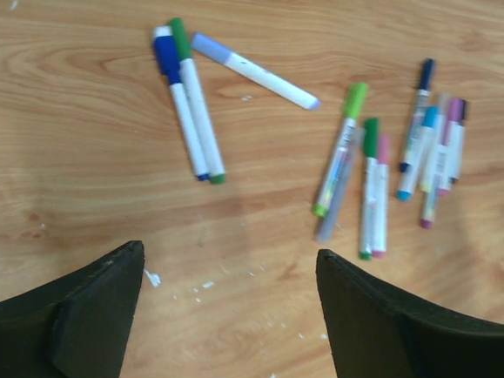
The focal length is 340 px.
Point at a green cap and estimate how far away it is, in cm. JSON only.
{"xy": [176, 23], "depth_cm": 24.4}
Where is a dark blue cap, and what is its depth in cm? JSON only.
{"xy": [164, 43], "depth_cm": 23.6}
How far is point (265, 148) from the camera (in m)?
0.285
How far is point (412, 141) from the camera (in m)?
0.362
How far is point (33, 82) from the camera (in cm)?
20.7
